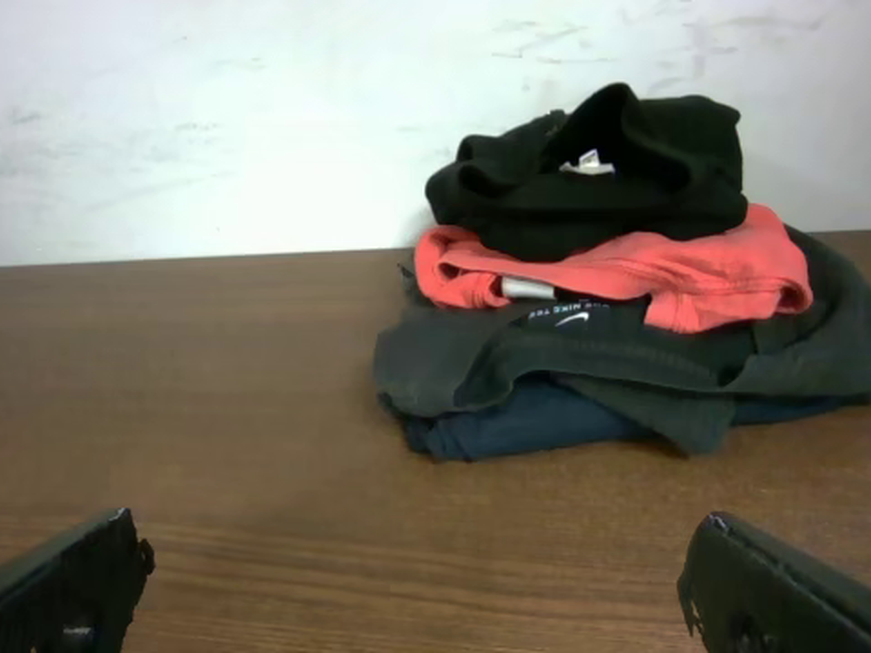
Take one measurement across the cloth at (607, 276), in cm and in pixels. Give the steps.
Actual span ≈ 21.1 cm
Endpoints: (422, 289), (804, 263)
Apparent span = √((804 - 422)² + (289 - 263)²) = 383 px
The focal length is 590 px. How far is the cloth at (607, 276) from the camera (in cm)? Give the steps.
Depth = focal length · actual span / apparent span = 590 · 21.1 / 383 = 32.5 cm
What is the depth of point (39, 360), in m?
0.515
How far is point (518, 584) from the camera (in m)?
0.276
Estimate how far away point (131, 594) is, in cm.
9.2
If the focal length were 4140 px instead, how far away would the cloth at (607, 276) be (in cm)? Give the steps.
Depth = focal length · actual span / apparent span = 4140 · 21.1 / 383 = 228.1 cm
